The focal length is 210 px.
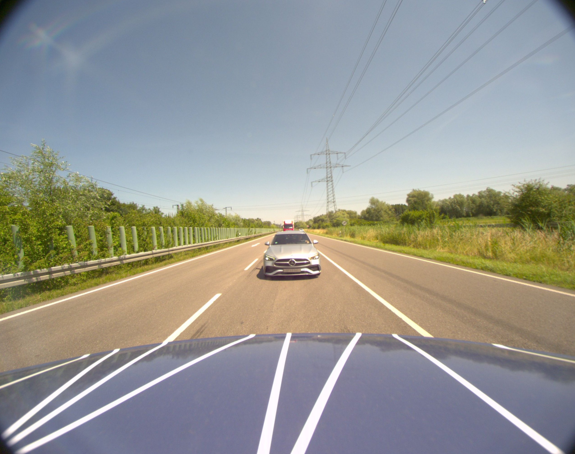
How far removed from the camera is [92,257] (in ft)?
24.1

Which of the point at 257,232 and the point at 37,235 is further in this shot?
the point at 257,232

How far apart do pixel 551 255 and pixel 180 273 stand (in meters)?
13.1

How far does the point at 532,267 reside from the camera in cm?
675

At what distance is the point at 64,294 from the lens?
6030 mm

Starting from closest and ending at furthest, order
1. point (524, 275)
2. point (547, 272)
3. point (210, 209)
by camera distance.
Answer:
point (547, 272) → point (524, 275) → point (210, 209)

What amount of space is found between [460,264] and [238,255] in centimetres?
1157

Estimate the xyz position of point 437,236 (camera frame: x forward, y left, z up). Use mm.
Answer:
(11929, -8710, -543)

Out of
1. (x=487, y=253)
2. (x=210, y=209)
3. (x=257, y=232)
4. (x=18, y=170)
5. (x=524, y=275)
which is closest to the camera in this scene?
(x=524, y=275)

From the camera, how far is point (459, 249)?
10056 millimetres

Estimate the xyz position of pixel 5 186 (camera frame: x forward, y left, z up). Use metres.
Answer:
(8.24, 11.12, 1.58)

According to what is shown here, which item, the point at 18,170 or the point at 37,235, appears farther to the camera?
the point at 18,170

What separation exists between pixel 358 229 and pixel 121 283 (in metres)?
24.7

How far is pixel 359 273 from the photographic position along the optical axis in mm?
7259

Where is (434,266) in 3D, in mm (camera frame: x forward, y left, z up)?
(7871, -5678, -1543)

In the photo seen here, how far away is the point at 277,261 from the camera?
5992mm

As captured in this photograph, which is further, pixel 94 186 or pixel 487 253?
pixel 94 186

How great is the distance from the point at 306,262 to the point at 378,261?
504cm

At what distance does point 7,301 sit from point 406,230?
17.7 meters

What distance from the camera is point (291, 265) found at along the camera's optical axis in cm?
583

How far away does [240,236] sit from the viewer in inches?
1098

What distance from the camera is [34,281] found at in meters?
5.43

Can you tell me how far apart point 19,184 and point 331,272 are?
511 inches
